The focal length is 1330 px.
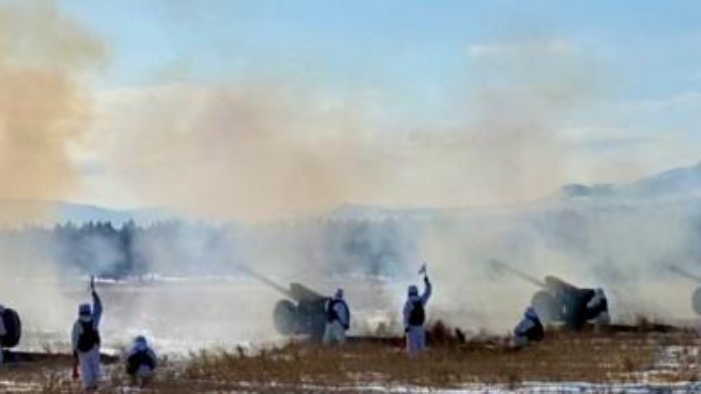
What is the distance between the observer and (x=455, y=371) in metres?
28.8

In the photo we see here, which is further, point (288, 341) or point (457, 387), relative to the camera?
point (288, 341)

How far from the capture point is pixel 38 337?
1921 inches

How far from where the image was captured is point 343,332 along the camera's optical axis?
139ft

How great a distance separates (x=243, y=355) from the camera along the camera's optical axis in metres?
35.0

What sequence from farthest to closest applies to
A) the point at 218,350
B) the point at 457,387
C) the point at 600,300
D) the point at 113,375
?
the point at 600,300 > the point at 218,350 > the point at 113,375 > the point at 457,387

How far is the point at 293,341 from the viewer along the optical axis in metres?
43.6

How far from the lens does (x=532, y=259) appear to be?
7360 cm

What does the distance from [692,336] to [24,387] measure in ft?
79.0

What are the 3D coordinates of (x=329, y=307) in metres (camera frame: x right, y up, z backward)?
(-0.69, -3.55, -42.76)

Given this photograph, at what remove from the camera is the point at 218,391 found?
80.5 feet

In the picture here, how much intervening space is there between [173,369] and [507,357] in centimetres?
853

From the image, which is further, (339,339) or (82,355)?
(339,339)

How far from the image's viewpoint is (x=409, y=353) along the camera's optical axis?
35.6 metres

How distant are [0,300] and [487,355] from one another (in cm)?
3469

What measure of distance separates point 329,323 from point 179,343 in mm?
6163

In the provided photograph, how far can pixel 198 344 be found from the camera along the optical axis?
4435 cm

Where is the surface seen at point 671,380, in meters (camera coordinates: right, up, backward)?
(6.22, -3.57, -26.10)

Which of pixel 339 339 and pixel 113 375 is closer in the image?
pixel 113 375

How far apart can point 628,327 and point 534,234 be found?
27.6 meters

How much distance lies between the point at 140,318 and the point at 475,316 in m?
17.0

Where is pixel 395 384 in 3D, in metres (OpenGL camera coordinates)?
(0.88, -3.72, -26.44)

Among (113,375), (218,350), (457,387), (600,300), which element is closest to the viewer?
(457,387)
